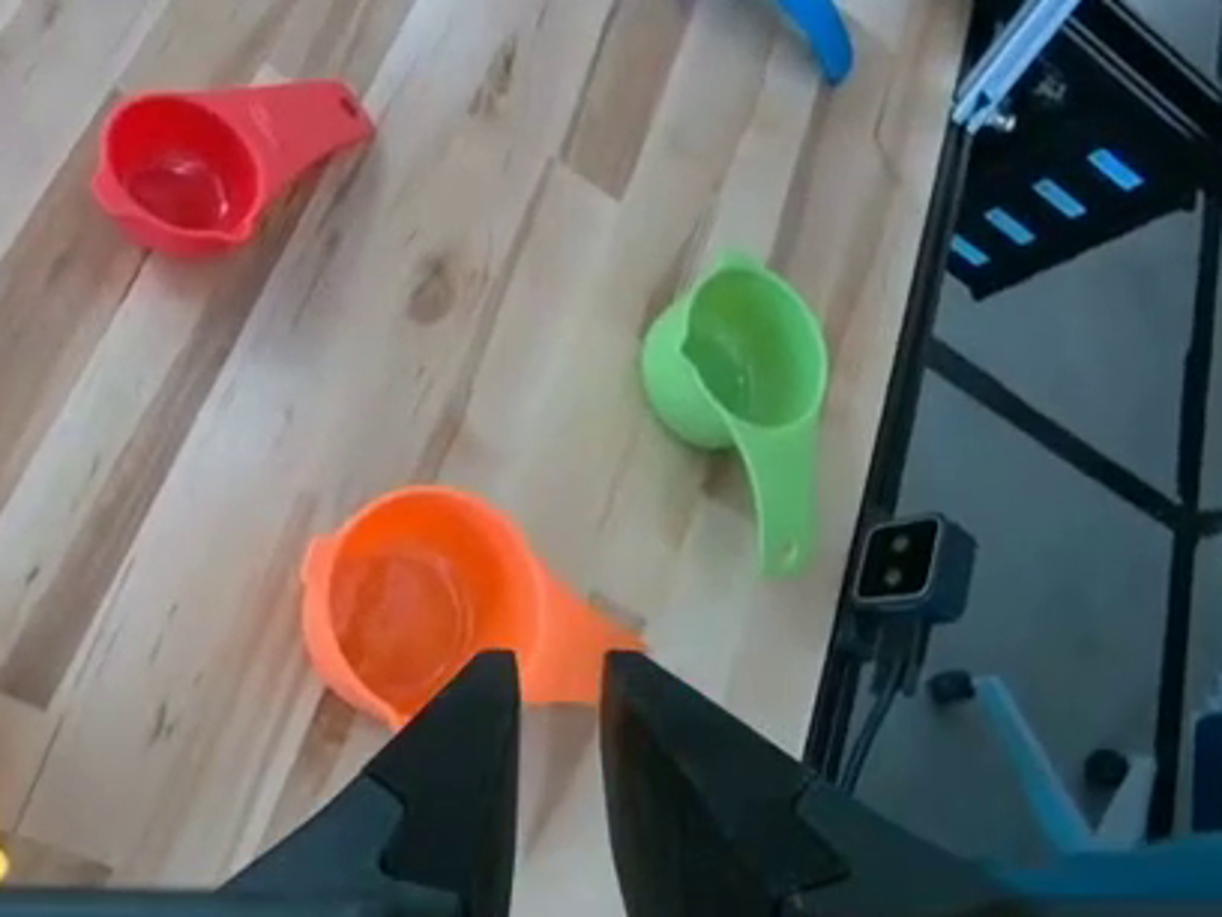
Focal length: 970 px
1. If I put my fingers on the right side of the green cup at 732,343, from the camera's view, are they between the green cup at 732,343 and the red plastic cup at 208,148? Return JSON.
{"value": "no"}
2. Is it true or false that the green cup at 732,343 lies on the side of the red plastic cup at 208,148 opposite the left? Return JSON.
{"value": "true"}
